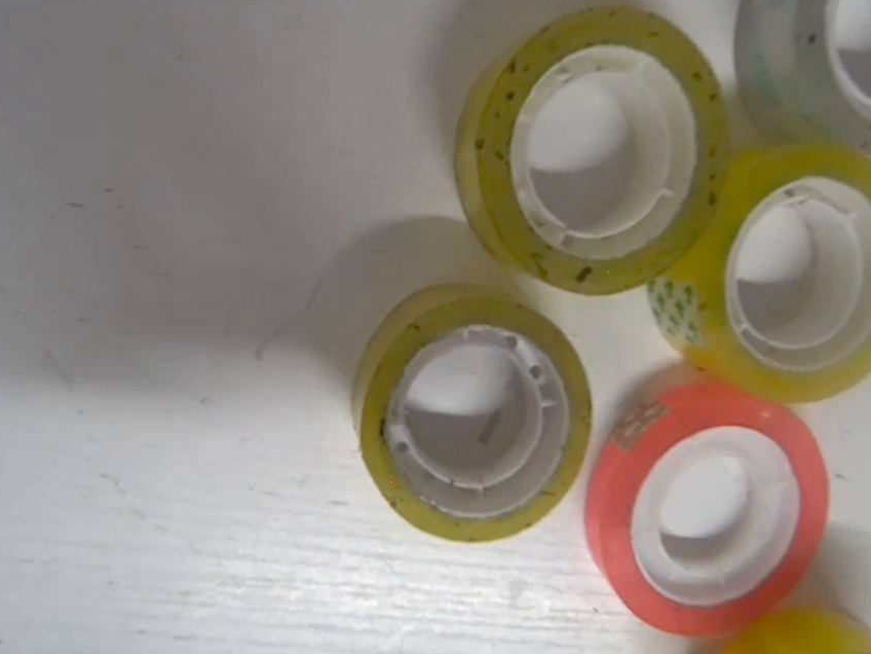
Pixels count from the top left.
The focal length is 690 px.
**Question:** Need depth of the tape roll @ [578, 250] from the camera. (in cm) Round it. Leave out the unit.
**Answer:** 13

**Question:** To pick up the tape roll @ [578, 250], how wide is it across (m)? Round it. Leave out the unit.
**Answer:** 0.05

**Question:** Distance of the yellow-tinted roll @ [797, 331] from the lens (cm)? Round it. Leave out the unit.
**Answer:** 15

